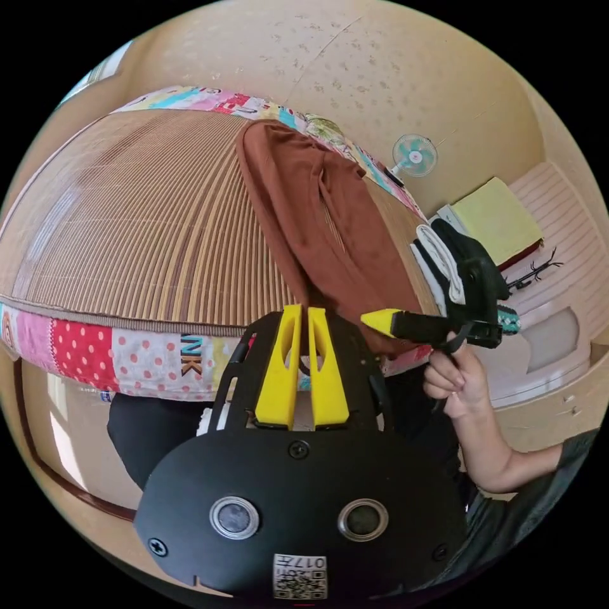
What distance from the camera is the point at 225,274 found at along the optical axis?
0.211m

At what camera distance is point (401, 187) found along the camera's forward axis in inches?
44.76

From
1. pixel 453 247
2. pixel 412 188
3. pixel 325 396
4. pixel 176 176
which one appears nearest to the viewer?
pixel 325 396

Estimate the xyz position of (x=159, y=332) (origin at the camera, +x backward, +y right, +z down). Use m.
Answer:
(-0.150, -0.156, 0.022)

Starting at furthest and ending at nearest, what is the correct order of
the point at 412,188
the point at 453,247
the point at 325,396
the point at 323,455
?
the point at 412,188 → the point at 453,247 → the point at 325,396 → the point at 323,455

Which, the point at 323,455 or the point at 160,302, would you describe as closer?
the point at 323,455

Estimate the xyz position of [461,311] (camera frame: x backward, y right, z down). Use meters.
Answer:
(-0.536, 0.592, 0.003)

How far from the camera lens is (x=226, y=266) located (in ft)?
0.705

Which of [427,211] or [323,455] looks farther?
[427,211]

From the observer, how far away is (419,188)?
139.1 cm

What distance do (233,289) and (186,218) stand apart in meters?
0.138

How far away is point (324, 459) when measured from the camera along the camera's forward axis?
1.72 inches

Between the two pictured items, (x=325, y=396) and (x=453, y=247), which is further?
(x=453, y=247)

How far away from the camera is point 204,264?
0.200 m

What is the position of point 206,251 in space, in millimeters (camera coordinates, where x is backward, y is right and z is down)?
(-207, -133, -78)

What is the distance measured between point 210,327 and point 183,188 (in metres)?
0.253

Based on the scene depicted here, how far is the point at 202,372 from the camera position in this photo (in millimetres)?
175

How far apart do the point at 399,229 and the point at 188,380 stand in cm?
83.3

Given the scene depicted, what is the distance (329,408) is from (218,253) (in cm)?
22.8

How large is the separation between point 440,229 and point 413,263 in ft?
0.606

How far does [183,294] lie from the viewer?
17.3 centimetres

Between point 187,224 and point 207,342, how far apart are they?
172 mm

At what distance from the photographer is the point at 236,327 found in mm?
195
